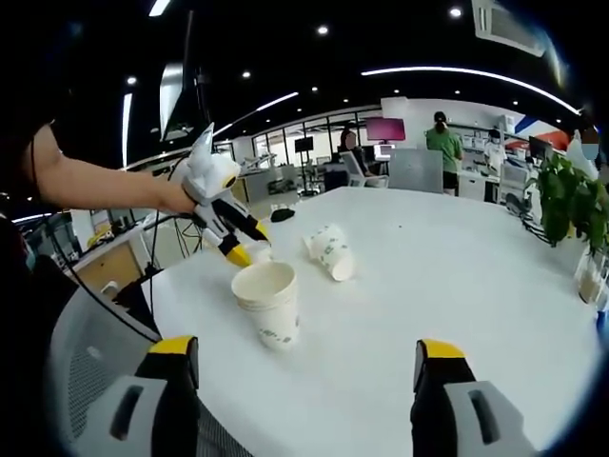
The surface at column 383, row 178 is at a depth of 216 centimetres.
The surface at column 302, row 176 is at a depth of 519 centimetres.
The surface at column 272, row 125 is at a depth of 520 centimetres.
